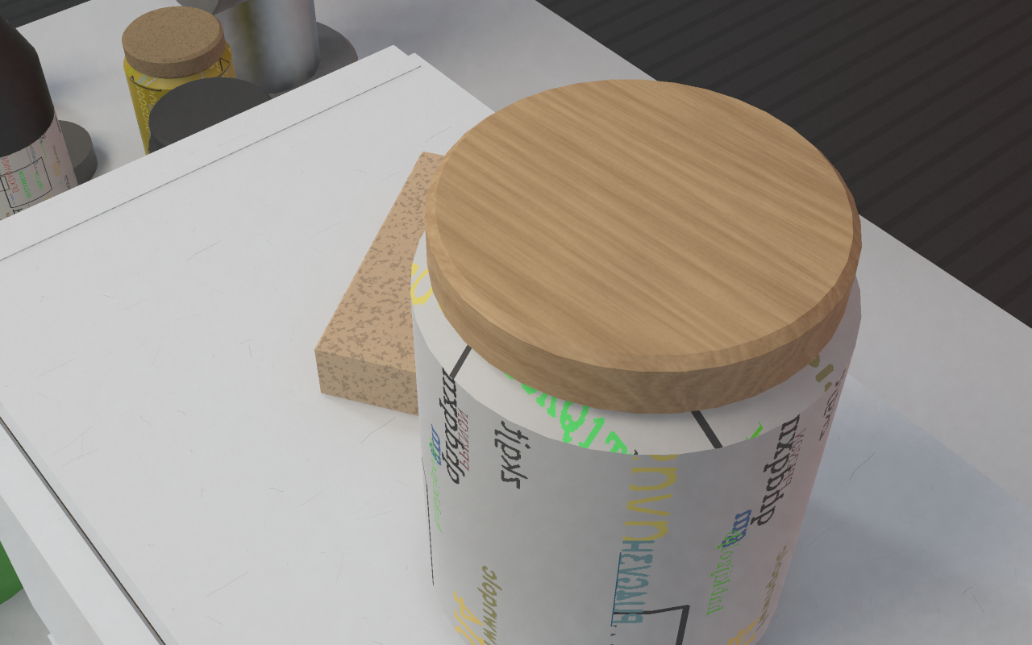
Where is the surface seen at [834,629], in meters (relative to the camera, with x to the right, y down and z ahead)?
(0.079, 0.076, 0.314)

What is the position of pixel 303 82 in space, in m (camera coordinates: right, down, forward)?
(-0.161, -0.182, 0.967)

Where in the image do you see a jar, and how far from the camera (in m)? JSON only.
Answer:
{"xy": [627, 364], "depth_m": 0.214}

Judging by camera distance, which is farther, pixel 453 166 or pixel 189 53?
pixel 189 53

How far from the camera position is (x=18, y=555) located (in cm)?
42.0

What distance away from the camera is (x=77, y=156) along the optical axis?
3.045ft

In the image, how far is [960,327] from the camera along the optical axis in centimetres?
84.6

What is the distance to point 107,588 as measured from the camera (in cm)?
34.2

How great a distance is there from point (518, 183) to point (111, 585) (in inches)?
6.96

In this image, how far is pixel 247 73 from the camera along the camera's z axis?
3.096ft

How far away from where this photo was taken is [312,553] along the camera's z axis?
32.8 centimetres

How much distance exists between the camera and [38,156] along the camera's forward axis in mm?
738

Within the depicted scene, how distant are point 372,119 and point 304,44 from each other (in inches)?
20.61

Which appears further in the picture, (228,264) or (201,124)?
(201,124)

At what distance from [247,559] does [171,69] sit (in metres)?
0.550

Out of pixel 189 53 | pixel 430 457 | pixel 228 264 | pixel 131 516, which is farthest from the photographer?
pixel 189 53

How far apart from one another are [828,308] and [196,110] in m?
0.624

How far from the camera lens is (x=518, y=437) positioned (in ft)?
0.759
